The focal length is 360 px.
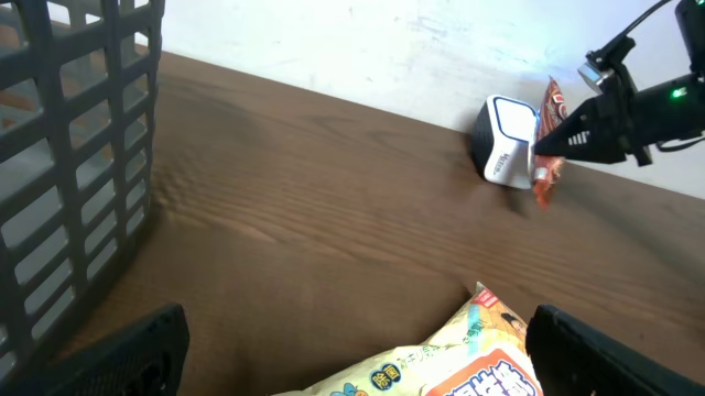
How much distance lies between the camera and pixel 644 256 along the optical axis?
46.1 centimetres

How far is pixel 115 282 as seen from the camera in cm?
23.9

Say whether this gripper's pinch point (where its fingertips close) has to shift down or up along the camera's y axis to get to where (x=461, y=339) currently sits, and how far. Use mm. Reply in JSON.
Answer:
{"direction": "down", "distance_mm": 58}

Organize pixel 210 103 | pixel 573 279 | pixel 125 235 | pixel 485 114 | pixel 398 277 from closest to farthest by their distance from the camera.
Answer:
pixel 125 235 → pixel 398 277 → pixel 573 279 → pixel 210 103 → pixel 485 114

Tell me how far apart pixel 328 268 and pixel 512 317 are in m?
0.147

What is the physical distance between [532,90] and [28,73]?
60.4 centimetres

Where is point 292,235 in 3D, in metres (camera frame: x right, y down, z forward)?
(-0.056, 0.033, 0.319)

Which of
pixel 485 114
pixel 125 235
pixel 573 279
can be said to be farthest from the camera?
pixel 485 114

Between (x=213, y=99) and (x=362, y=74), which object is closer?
(x=213, y=99)

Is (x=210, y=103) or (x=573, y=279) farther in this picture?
(x=210, y=103)

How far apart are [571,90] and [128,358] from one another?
2.140ft

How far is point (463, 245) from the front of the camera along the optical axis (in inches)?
14.88

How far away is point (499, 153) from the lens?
47.2 cm

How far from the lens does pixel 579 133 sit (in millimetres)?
390

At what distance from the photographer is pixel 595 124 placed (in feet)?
1.196

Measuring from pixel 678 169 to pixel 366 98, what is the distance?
0.578m

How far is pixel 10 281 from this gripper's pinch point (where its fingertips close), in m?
0.136

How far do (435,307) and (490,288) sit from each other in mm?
71

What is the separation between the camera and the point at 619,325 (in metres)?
0.350

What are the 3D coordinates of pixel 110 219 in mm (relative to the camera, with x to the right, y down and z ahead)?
(-149, 13, 216)

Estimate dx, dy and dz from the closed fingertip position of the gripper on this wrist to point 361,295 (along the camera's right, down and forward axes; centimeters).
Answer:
(0.7, 4.5, 19.7)

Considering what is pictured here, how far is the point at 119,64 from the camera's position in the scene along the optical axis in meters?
0.153

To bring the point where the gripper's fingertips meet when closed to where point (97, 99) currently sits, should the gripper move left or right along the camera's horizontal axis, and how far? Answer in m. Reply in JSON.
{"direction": "left", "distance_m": 0.106}

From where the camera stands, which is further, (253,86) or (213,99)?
(253,86)

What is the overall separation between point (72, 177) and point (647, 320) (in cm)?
49.4

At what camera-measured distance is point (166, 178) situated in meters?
0.329

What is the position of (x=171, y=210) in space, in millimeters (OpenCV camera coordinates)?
(-156, 10, 302)
